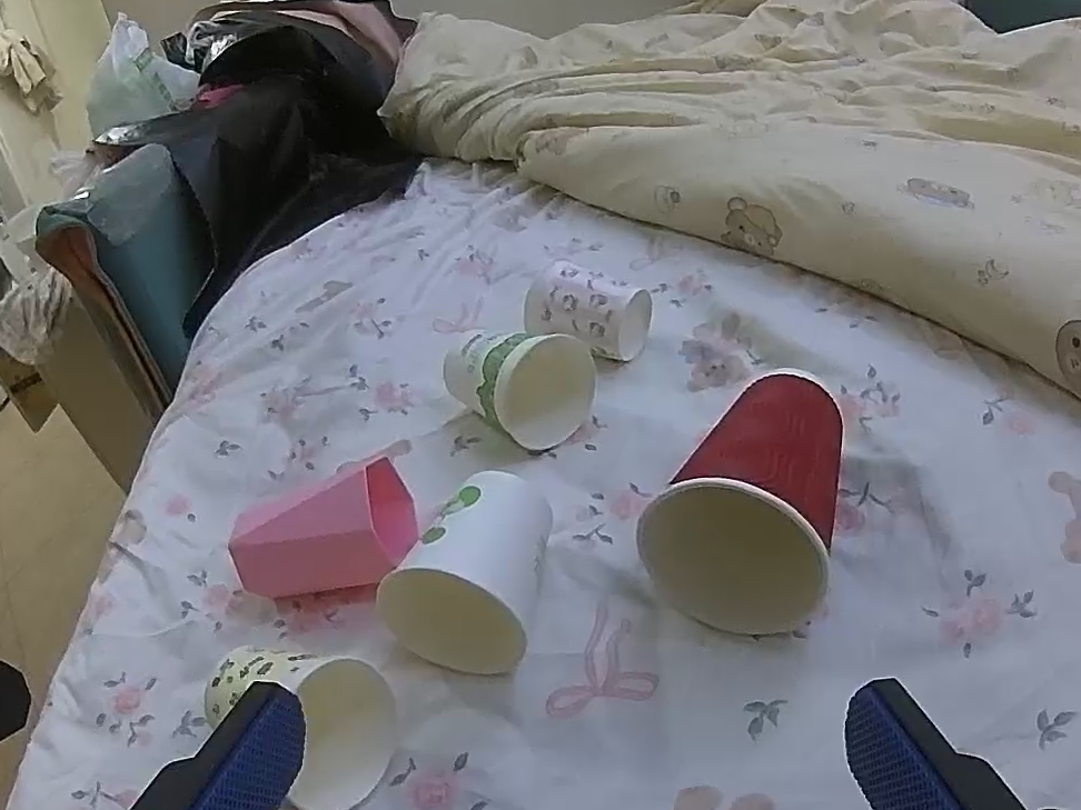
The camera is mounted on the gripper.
Q1. Suppose a toy car drives from the red cup at column 734, row 546 straight to the photo's left side. Does it have to cross the middle of the photo?
A1. yes

Q2. If the picture were flipped upside down, would the red cup at column 734, row 546 be below the cartoon cup at column 345, row 697?
A2. yes

Q3. If you widened the canvas to add room next to the red cup at column 734, row 546 on the side away from the cartoon cup at column 345, row 697, which edge would you extend, right or left?
A3. right

